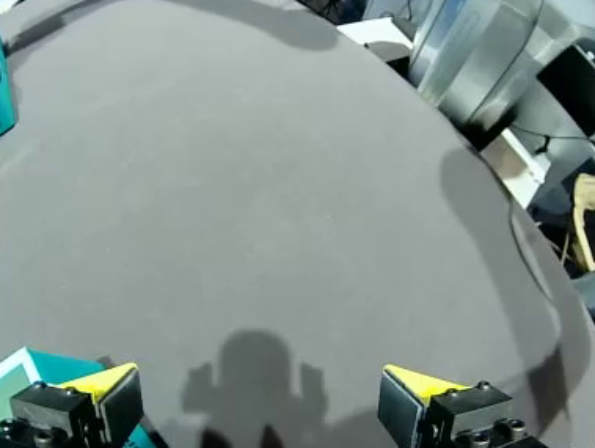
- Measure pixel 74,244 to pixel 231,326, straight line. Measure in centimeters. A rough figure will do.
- Approx. 20cm.
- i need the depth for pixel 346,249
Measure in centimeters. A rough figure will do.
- Approx. 37cm.
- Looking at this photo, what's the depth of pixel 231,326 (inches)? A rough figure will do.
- Approx. 12in.
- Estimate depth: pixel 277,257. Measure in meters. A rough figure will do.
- Approx. 0.35m.
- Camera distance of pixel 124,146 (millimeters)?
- Approx. 380mm.
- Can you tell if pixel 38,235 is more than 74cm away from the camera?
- No.
